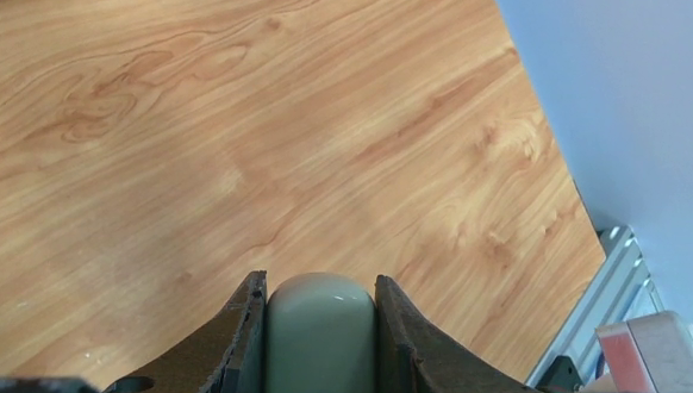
(1) Is distance camera to pixel <522, 173> smaller than 1 m?
Solution: Yes.
(2) what's the real distance pixel <237, 141> to pixel <398, 95>
I need it in m.
Solution: About 0.153 m.
(3) What depth would a depth sensor at the camera report for pixel <128, 17>? I need it in m.
Solution: About 0.296 m.
(4) Give the 3D distance separating pixel <229, 72> and pixel <229, 94>. I need it in m.
Solution: About 0.015 m.
(5) What's the camera depth reading for pixel <145, 217>? I need it in m.
Solution: About 0.284 m.
(6) What distance is pixel <229, 94> from the camera at? I need it in m.
Solution: About 0.328 m.
